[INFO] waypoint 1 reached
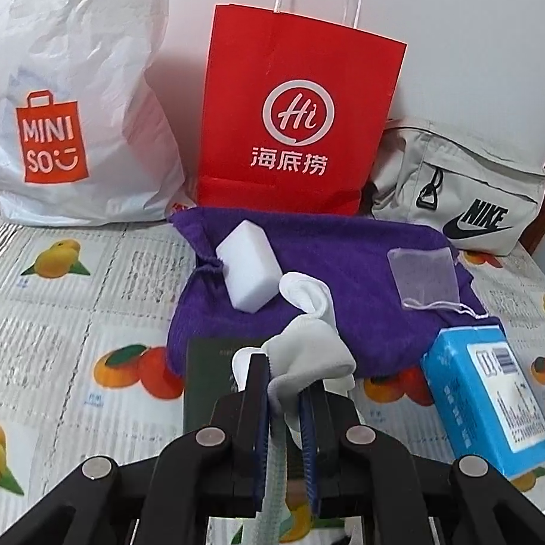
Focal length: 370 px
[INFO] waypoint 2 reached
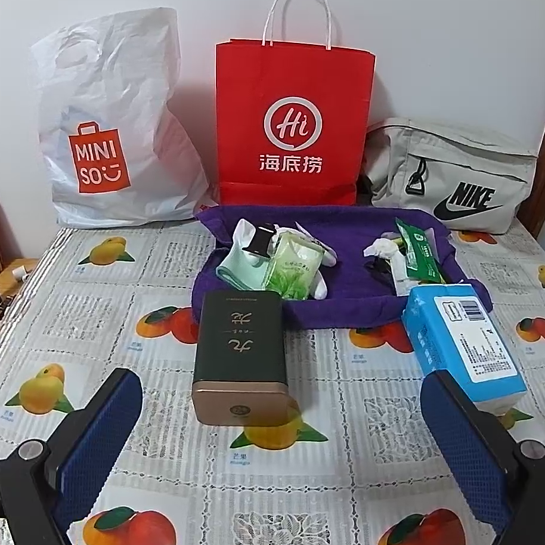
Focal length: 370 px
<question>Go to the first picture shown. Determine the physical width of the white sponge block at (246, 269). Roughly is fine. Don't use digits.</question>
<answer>two inches</answer>
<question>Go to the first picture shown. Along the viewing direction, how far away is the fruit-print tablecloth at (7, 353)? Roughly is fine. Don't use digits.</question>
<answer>ten inches</answer>
